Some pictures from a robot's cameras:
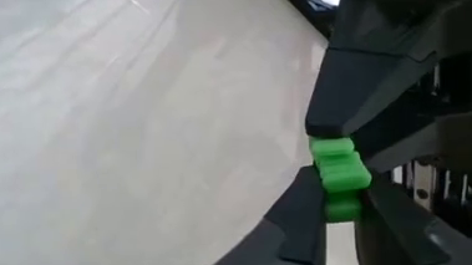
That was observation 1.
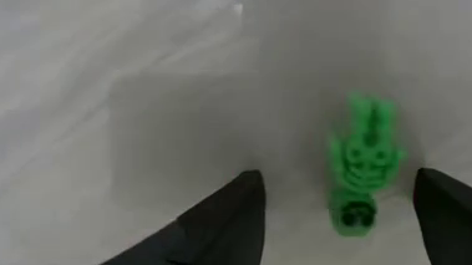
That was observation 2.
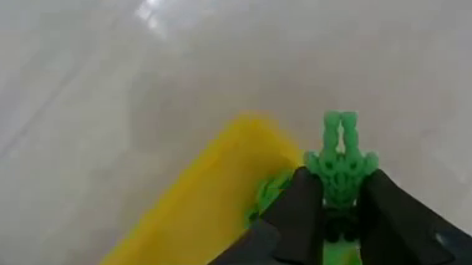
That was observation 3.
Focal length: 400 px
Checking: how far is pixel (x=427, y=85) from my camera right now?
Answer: 198 millimetres
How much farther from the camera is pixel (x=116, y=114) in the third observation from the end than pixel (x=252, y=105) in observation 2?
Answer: 198 millimetres
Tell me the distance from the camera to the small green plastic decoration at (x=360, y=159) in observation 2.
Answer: 95 millimetres
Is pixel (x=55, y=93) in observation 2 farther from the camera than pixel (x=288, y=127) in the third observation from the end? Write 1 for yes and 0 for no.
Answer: 0
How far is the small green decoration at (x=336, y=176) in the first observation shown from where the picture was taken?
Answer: 90 millimetres
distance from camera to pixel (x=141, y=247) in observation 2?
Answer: 69 millimetres
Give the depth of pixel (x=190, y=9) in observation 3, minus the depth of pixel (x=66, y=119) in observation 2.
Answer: 71 millimetres
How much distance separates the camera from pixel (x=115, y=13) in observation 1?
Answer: 365 millimetres
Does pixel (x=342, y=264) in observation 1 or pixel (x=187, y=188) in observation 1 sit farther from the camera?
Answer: pixel (x=342, y=264) in observation 1
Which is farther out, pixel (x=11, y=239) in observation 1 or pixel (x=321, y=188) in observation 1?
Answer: pixel (x=11, y=239) in observation 1
